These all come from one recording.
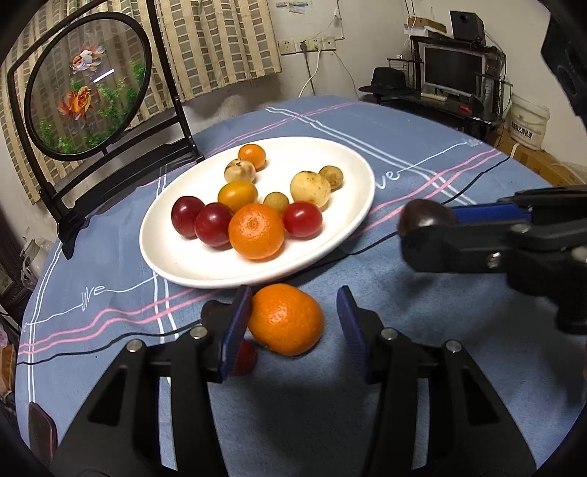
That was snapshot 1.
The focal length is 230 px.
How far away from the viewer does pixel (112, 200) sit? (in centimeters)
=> 36.9
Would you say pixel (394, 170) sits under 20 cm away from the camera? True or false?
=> False.
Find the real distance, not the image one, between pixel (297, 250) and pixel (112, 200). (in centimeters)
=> 44.4
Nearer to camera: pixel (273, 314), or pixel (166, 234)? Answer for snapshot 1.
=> pixel (273, 314)
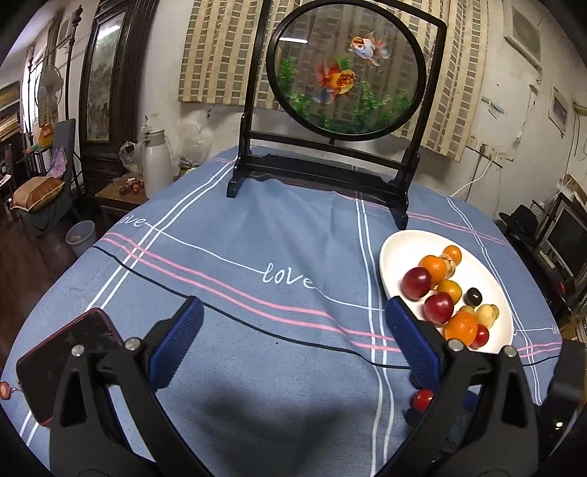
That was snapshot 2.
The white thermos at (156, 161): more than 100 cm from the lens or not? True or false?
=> False.
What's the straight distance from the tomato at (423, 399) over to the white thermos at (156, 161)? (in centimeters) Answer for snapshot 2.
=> 98.8
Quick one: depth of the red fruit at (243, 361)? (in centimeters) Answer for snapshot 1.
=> 11.4
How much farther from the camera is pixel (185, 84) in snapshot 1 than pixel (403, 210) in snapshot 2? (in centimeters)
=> 29.2
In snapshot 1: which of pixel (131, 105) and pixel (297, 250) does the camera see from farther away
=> pixel (131, 105)
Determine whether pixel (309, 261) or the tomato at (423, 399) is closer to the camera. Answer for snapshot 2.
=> tomato at (423, 399)
